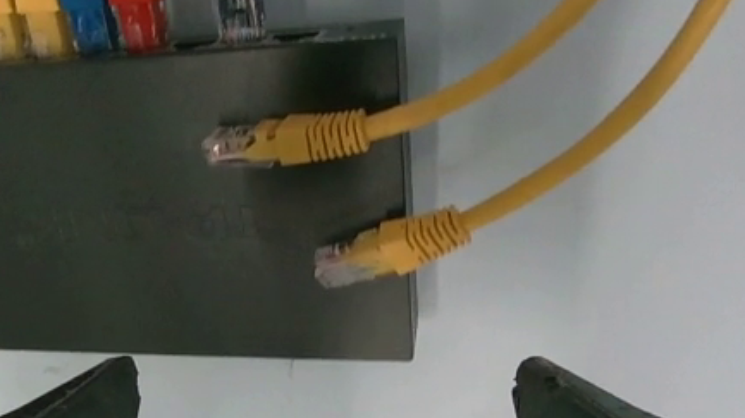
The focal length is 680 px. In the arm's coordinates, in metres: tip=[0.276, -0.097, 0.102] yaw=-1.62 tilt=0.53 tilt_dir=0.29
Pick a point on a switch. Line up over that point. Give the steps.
Switch: at (116, 236)
Spot straight below the gripper: (357, 276)
Offset right in the picture: about -0.079 m
Offset up in the picture: about 0.005 m
Picture right, in the arm's axes = (cos(yaw), sin(yaw)) = (cos(-1.62), sin(-1.62)) = (-0.049, -0.999)
Picture up, in the arm's axes = (-sin(yaw), cos(yaw)) = (0.999, -0.049)
Move = offset right * picture right + offset up * picture up = -0.079 * (-0.049, -0.999) + 0.005 * (0.999, -0.049) = (0.009, 0.079) m
Target = tip + move = (0.276, -0.097) + (0.009, 0.079) = (0.285, -0.018) m
Length of the move = sqrt(0.009^2 + 0.079^2) = 0.080 m
Lined up already (within 0.02 m)? 0.080 >= 0.02, so no
